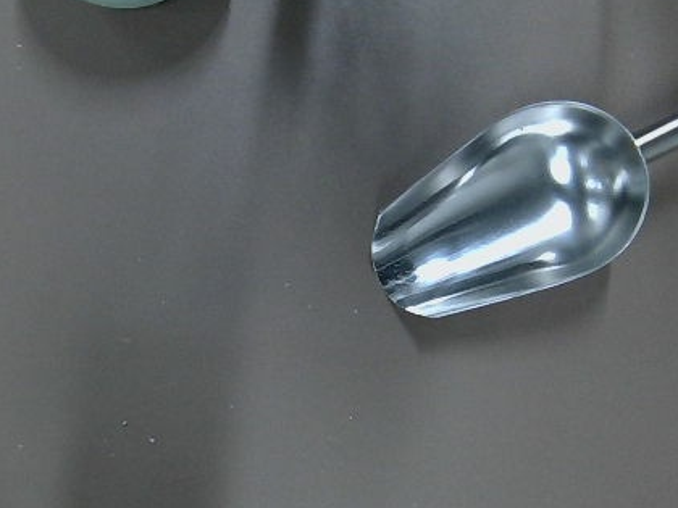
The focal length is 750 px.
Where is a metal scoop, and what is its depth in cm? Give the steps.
Location: (539, 202)
Edge pixels: (544, 104), (598, 266)
Apparent size = sqrt((598 - 544)^2 + (266 - 104)^2) = 171 px
Actual size ≈ 9.3 cm
Depth = focal length * actual size / apparent size = 750 * 9.3 / 171 = 40.8 cm
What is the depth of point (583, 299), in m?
0.43
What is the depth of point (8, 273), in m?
0.46
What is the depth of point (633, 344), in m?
0.43
